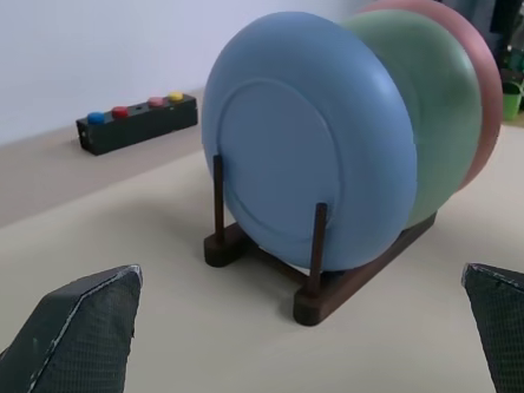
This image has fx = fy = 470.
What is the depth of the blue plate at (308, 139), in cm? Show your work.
True span ≈ 17.3 cm
Opposite edges: (254, 22), (366, 262)
Span in the image = √((366 − 254)² + (262 − 22)²) = 265 px
Distance = focal length × true span ÷ span in the image = 470 × 17.3 ÷ 265 = 30.7 cm
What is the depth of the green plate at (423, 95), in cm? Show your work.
True span ≈ 14.5 cm
Opposite edges: (395, 11), (455, 190)
Span in the image = √((455 − 395)² + (190 − 11)²) = 189 px
Distance = focal length × true span ÷ span in the image = 470 × 14.5 ÷ 189 = 36.1 cm
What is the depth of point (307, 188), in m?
0.308
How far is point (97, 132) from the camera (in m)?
0.592
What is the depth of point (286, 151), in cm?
30.6
